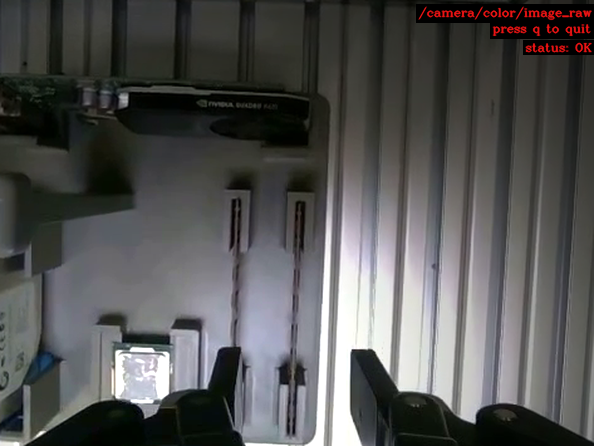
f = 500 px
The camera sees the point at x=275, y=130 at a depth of 25cm.
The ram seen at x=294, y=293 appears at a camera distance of 30cm.
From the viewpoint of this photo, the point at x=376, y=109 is 30cm away.
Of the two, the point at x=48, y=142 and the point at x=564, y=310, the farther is the point at x=564, y=310.
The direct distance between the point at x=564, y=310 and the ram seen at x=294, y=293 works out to 17cm.
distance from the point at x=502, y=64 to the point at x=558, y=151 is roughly 6cm
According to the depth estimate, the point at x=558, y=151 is 31cm from the camera.
